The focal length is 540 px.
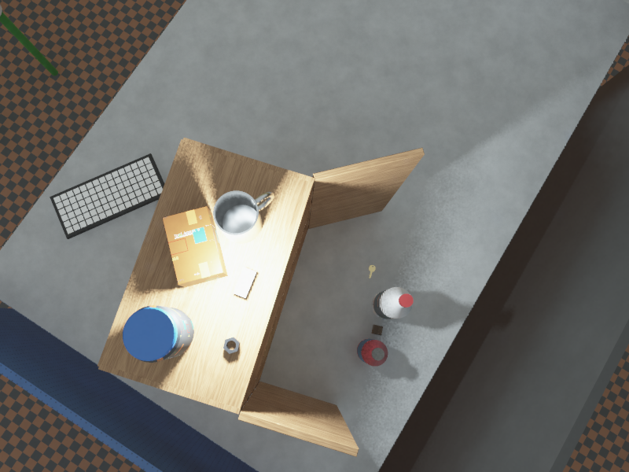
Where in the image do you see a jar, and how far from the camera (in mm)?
[157, 333], 826 mm

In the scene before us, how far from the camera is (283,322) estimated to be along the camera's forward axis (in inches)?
58.65

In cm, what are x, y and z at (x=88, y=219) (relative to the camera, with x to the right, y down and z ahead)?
(-62.3, -4.4, 150.0)

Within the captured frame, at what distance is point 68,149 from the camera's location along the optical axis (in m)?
2.168

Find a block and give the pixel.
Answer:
(244,282)

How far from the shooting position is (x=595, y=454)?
2.046 meters

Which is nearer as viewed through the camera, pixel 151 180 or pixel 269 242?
pixel 269 242

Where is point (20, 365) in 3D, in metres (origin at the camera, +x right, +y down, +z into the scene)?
(-0.729, 0.321, 1.350)

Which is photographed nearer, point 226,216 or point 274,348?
point 226,216

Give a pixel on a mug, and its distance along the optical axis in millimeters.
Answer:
[240, 215], 997 millimeters

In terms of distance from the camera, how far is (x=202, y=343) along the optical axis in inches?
37.85

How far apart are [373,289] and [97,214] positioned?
793 mm

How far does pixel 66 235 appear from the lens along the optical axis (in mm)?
1494

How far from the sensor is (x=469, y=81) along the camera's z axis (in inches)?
63.86

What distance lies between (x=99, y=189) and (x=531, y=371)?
3.957 feet

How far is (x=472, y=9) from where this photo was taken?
5.448 feet

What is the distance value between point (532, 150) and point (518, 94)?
0.178 metres

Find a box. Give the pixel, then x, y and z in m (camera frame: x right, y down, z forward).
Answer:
(194, 247), at (-0.204, 0.019, 0.925)

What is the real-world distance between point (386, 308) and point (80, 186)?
0.905m

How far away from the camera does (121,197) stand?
1.517 m

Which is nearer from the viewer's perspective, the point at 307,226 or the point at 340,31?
the point at 307,226
